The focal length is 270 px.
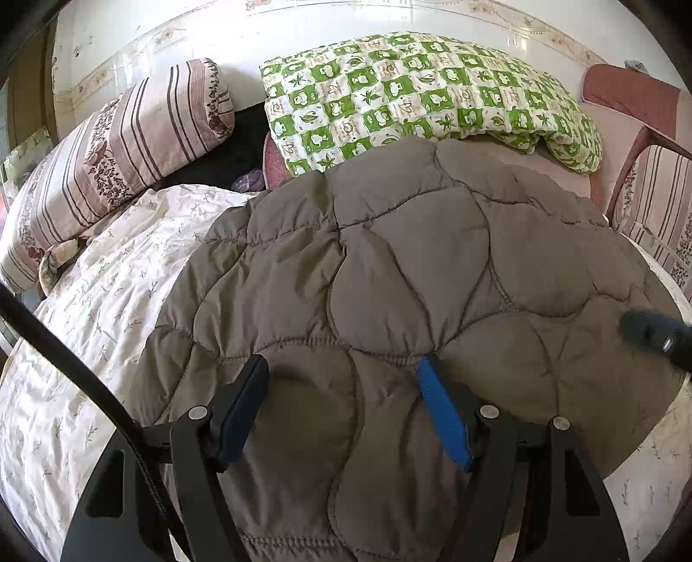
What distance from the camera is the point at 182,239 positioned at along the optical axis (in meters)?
0.352

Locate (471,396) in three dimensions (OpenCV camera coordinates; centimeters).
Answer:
(4.3, 3.7, 7.8)

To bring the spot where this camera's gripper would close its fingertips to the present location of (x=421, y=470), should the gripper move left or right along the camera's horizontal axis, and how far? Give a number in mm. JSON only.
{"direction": "right", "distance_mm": 30}

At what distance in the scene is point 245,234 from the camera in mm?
208

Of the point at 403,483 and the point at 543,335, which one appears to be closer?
the point at 403,483

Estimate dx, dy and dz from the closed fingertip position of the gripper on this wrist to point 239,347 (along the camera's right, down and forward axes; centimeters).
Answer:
(-5.7, -0.2, 0.6)

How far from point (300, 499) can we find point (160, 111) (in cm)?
53.7

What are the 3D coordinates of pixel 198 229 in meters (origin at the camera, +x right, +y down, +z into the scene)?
(-0.230, -0.094, 0.369)

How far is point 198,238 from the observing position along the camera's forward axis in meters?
0.357

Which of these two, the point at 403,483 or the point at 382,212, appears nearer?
the point at 403,483

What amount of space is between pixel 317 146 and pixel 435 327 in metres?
0.324

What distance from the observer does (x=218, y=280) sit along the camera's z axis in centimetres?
17.2

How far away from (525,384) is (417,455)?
56 mm

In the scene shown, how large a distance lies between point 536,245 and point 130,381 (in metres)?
0.342

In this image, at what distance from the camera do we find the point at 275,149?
0.415m

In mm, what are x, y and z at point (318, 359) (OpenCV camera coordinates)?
(-12, 33, 122)

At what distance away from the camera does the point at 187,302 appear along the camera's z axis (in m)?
0.161

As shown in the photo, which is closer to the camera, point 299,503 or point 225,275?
point 299,503

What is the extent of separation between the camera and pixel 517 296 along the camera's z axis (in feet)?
0.389

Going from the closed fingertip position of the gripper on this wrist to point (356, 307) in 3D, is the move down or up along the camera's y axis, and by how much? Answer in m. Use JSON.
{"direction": "up", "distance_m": 0.025}

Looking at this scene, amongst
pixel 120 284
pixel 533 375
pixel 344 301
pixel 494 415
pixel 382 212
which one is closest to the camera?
pixel 494 415

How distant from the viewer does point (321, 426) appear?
99 mm

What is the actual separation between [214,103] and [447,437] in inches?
20.52

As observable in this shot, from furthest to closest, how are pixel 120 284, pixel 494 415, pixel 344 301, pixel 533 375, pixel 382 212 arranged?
1. pixel 120 284
2. pixel 382 212
3. pixel 344 301
4. pixel 533 375
5. pixel 494 415

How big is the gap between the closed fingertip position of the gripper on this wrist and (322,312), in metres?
0.026

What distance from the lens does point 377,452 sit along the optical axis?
9.0 centimetres

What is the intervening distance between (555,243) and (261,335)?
186 millimetres
